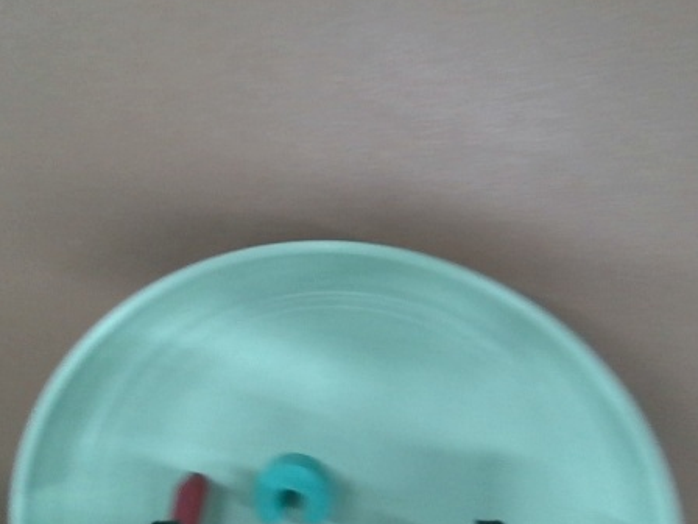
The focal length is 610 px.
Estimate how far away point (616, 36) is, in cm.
16.8
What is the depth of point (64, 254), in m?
0.196
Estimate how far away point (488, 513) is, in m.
0.193
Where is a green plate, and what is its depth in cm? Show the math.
Location: (449, 404)
Edge pixels: (17, 461), (662, 461)
Size in the image = 662 − 17 = 645 px
Real size ≈ 18.9 cm
Distance = focal length × real size ÷ size in the image = 610 × 18.9 ÷ 645 = 17.9 cm
